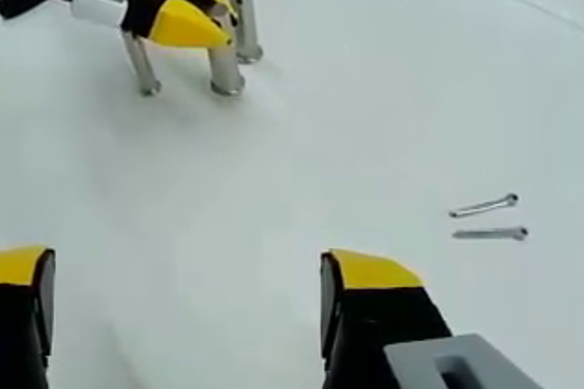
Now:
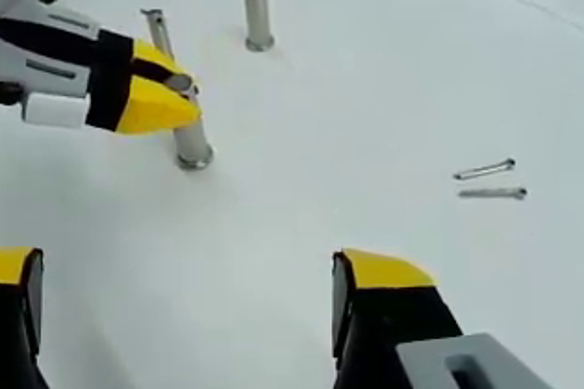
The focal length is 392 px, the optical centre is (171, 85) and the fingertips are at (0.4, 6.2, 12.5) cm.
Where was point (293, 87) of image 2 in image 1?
[283, 99]
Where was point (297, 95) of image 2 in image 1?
[285, 113]
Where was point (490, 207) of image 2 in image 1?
[488, 246]
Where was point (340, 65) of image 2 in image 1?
[333, 79]
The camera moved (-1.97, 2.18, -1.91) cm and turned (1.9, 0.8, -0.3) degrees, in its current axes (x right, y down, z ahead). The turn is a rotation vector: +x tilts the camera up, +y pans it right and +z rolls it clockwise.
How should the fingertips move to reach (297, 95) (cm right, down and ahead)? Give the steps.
Same point in image 1: (285, 113)
Lens distortion: small
With the camera's turn undone = (285, 113) rotated by (-1.9, -0.8, 0.3) degrees = (279, 127)
Parallax in y = 127 - 95 = 32 px
Pixels from centre = 127 - 85 = 42 px
Depth = (focal length * move down - pixels from centre * move ahead) / parallax = (392 * 2.18 - 42 * (-1.91)) / 32 = (854.56 - (-80.22)) / 32 = 934.78 / 32 = 29.2 cm
Right of the camera ~ 9.7 cm
Down from the camera ~ 0.8 cm
From the fingertips = (right, down, depth) - fingertips = (9.7, 0.8, 29.2) - (0.4, 6.2, 12.5) = (9.3, -5.4, 16.7) cm
Between the fingers? no
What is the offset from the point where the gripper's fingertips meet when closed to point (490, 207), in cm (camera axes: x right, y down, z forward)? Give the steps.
Same point in image 1: (488, 246)
Lens distortion: too large to triangulate
Depth ~ 17.1 cm
Right of the camera ~ 19.5 cm
Down from the camera ~ 7.5 cm
From the fingertips = (right, down, depth) - fingertips = (19.5, 7.5, 17.1) - (0.4, 6.2, 12.5) = (19.1, 1.3, 4.6) cm
Between the fingers? no
